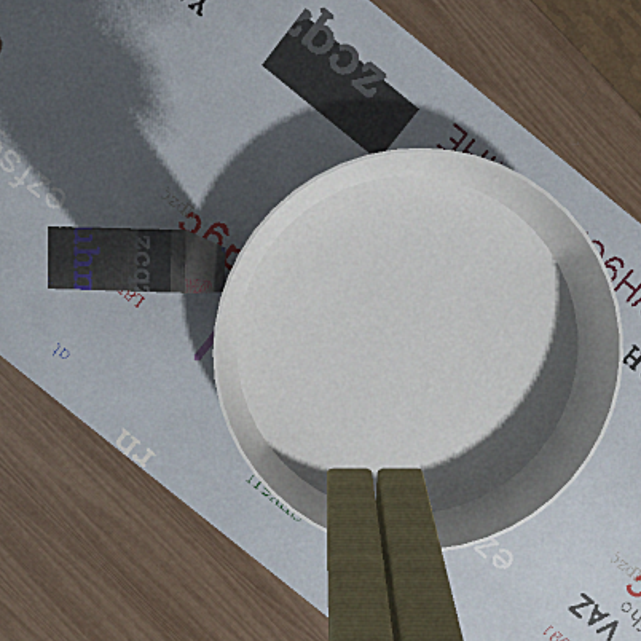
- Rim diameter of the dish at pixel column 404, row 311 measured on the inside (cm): 14.7 cm
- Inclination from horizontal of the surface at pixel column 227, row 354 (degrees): 83 deg
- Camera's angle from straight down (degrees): 3 deg
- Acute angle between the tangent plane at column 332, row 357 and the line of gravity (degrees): 90 deg
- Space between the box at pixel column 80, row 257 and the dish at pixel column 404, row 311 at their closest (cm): 0.4 cm
